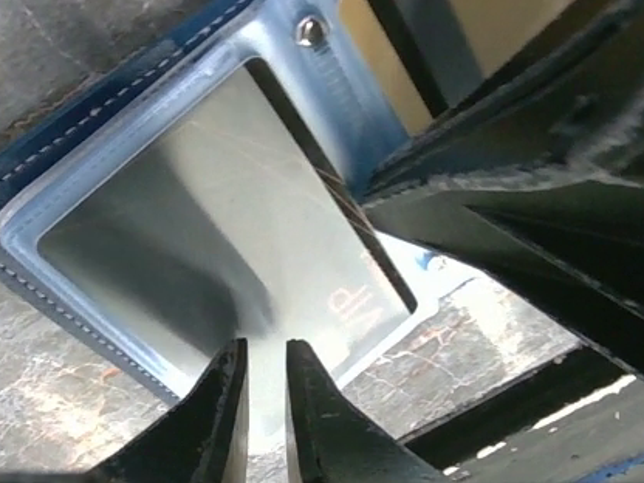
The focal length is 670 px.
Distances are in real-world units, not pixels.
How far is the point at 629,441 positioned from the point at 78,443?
21.6 centimetres

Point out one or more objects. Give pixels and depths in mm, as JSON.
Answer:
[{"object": "dark glossy card", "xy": [228, 194], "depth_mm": 134}]

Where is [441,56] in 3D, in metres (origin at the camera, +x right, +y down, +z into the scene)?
(0.023, -0.035, 0.131)

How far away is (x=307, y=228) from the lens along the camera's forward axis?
0.147 meters

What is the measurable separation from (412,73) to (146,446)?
3.37 inches

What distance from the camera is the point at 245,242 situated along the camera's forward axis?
0.466 feet

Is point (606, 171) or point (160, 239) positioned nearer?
point (606, 171)

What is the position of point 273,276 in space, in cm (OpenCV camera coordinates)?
(-1.1, 0.8, 15.0)

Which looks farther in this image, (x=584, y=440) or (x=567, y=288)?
(x=584, y=440)

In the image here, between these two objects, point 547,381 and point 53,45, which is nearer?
point 53,45

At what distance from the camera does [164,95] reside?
0.388ft

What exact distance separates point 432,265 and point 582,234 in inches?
2.45

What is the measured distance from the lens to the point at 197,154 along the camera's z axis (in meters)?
0.126

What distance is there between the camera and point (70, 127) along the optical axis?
12.2cm

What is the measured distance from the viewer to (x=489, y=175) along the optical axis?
0.097 metres

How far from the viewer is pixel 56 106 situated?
12.6cm

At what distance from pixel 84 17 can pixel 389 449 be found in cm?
9.0

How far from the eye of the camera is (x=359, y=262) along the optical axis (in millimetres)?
159
